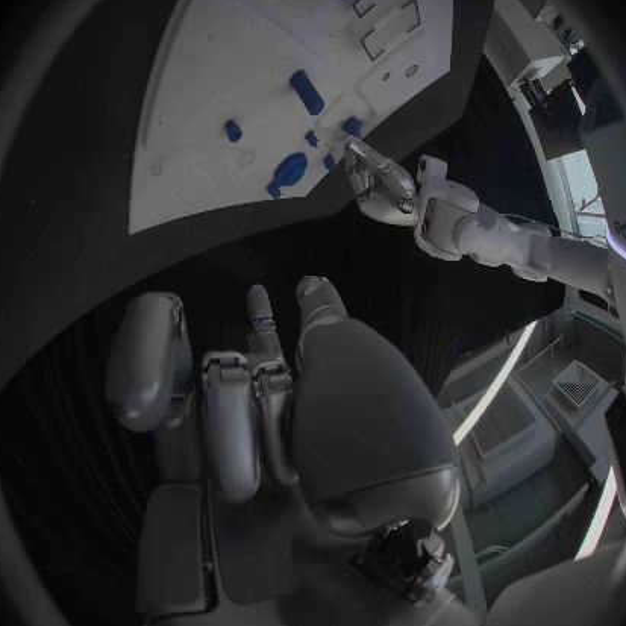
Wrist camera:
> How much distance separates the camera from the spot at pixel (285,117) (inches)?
Approximately 7.4 in.
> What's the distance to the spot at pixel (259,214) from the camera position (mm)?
The spot at pixel (259,214) sits about 411 mm away.
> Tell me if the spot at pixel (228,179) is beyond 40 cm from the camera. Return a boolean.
false
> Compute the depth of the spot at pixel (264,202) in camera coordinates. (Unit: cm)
Around 37.8 cm.
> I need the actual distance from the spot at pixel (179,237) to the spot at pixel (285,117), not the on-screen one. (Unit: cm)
About 21.3 cm.
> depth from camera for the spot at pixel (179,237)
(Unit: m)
About 0.275 m.
